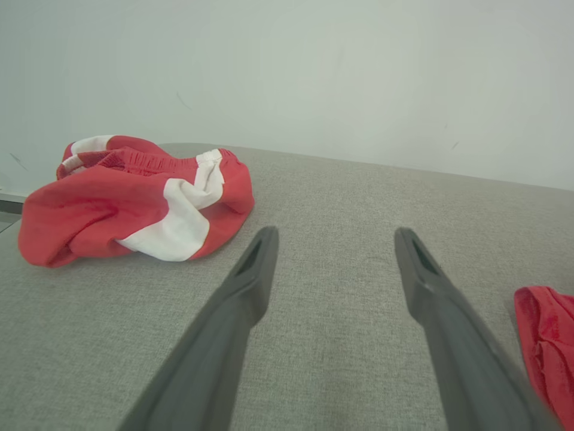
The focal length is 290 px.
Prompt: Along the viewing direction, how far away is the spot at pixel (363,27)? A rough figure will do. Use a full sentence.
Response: The camera sees the spot at pixel (363,27) at a depth of 51 centimeters.

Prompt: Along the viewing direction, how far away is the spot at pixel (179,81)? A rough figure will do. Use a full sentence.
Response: The camera sees the spot at pixel (179,81) at a depth of 62 centimeters.

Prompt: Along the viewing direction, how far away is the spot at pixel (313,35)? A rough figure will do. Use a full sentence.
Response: The camera sees the spot at pixel (313,35) at a depth of 53 centimeters.

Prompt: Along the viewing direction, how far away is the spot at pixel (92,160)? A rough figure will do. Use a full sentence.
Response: The camera sees the spot at pixel (92,160) at a depth of 33 centimeters.

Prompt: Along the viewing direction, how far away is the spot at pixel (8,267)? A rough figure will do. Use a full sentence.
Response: The camera sees the spot at pixel (8,267) at a depth of 26 centimeters.

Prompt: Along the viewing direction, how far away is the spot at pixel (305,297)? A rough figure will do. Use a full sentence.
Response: The camera sees the spot at pixel (305,297) at a depth of 22 centimeters.

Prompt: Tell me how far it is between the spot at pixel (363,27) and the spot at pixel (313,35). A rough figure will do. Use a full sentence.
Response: The spot at pixel (313,35) lies at a distance from the spot at pixel (363,27) of about 9 centimeters.

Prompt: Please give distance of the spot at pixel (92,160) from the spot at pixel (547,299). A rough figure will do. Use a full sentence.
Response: The Euclidean distance from the spot at pixel (92,160) to the spot at pixel (547,299) measures 44 centimeters.

